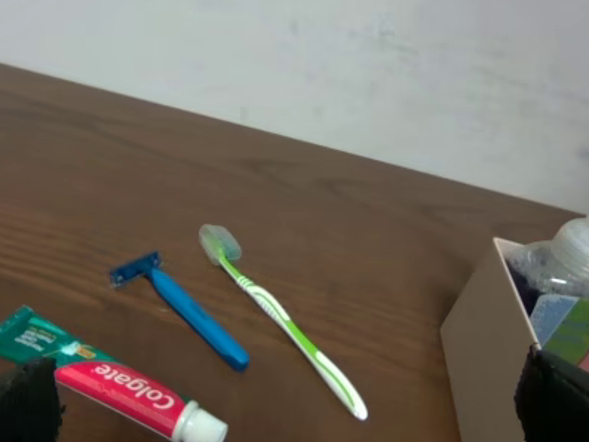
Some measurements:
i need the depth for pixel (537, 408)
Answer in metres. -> 0.091 m.
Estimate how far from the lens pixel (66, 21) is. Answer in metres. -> It's roughly 0.570 m from the lens.
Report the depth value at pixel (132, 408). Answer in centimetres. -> That's 25.0 cm.
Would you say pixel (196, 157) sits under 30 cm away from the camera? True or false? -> False.
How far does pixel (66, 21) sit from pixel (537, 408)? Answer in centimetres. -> I get 64.1 cm.
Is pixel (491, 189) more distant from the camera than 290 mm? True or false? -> True.
